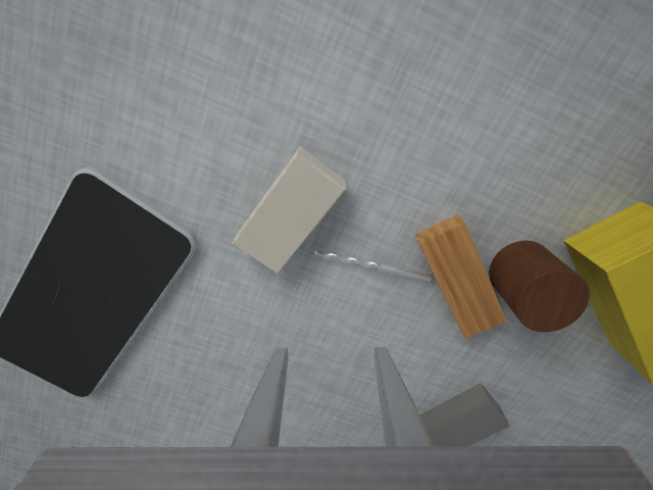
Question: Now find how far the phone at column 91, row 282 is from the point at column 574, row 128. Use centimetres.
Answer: 29.0 cm.

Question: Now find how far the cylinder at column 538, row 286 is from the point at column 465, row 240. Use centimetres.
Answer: 4.3 cm.

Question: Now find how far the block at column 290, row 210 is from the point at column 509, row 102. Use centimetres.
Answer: 12.7 cm.

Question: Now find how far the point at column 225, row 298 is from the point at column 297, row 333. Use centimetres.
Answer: 5.3 cm.

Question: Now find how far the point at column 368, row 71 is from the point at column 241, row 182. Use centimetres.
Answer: 9.0 cm.

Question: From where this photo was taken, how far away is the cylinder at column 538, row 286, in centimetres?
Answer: 20.3 cm.

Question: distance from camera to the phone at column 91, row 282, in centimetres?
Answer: 24.2 cm.

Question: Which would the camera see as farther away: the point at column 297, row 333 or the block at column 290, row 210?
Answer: The point at column 297, row 333.

